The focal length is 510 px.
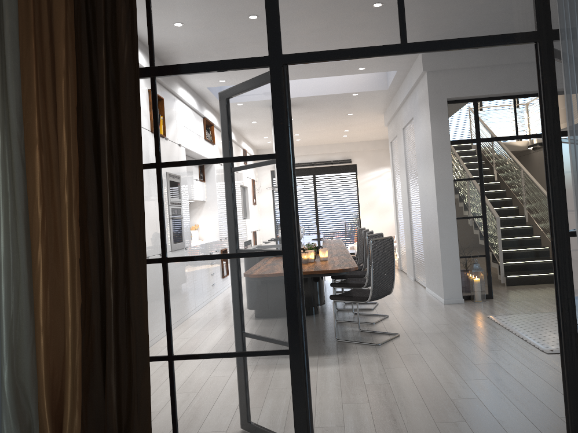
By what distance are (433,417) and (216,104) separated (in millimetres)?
2273

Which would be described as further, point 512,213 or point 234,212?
point 512,213

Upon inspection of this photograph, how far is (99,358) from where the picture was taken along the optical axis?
8.01ft

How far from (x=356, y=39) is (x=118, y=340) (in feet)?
6.32

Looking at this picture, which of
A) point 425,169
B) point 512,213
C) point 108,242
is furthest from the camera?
point 512,213

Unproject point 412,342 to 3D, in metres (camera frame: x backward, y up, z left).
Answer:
(-4.94, -1.21, -1.18)

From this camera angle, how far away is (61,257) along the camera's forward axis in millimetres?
2489

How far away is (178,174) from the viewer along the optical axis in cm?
276

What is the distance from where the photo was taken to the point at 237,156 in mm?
2738

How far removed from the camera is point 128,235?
2.39 m

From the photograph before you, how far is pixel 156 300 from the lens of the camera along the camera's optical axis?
2774 millimetres

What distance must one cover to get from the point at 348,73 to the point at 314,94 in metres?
1.35

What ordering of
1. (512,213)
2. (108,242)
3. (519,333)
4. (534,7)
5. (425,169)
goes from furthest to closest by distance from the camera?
(512,213) > (425,169) > (519,333) > (534,7) > (108,242)

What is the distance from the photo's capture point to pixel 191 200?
9.04 feet

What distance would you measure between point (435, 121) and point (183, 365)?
514 centimetres

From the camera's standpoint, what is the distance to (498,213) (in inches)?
376

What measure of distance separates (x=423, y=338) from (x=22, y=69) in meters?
4.14

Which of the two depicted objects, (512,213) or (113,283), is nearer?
(113,283)

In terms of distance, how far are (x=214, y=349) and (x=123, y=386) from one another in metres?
0.51

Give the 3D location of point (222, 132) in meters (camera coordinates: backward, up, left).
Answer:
(-2.74, 0.45, 0.36)

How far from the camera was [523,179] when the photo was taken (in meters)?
9.23

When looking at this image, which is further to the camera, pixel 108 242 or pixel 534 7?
pixel 534 7

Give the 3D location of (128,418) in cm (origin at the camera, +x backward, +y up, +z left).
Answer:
(-240, -94, 74)
